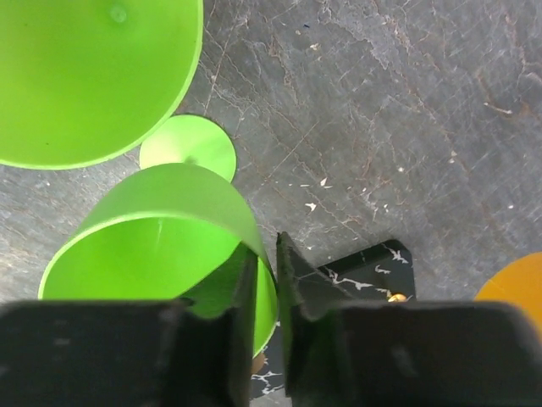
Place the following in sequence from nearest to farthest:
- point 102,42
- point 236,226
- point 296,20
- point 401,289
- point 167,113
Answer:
point 167,113
point 236,226
point 102,42
point 296,20
point 401,289

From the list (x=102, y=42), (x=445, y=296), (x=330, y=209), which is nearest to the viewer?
(x=102, y=42)

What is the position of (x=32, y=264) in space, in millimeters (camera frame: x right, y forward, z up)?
(-202, 278, -50)

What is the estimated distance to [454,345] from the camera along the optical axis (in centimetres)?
3.2

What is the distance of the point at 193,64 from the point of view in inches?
3.30

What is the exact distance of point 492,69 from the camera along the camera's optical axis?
279 millimetres

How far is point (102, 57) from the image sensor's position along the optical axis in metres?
0.147

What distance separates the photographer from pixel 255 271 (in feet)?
0.363

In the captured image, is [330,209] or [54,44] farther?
[330,209]

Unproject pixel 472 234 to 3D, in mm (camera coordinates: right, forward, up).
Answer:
(222, 361, -33)

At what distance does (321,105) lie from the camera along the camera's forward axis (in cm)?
26.5

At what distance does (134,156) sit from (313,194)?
0.154 metres

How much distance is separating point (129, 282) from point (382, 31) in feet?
0.799

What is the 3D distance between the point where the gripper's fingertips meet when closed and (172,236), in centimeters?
6.3

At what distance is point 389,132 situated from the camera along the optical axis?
28.7cm

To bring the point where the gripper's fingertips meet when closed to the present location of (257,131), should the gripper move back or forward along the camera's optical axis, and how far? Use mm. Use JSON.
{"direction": "forward", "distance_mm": 115}

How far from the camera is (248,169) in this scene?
0.277 meters

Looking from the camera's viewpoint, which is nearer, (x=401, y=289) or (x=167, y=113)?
(x=167, y=113)

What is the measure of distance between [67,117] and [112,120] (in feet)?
0.052

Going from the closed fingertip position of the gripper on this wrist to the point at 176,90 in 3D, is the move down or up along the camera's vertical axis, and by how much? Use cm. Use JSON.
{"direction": "up", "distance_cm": 4.8}

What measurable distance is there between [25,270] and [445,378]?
338 millimetres

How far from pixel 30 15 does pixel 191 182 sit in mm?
90

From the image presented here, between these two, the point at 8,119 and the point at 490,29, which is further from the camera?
the point at 490,29

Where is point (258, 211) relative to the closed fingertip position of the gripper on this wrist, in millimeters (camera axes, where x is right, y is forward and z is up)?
(-9, 148, 11)

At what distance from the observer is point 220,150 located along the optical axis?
0.864ft

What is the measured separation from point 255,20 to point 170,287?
185 mm

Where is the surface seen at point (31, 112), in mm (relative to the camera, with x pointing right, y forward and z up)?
(-75, 102, 29)
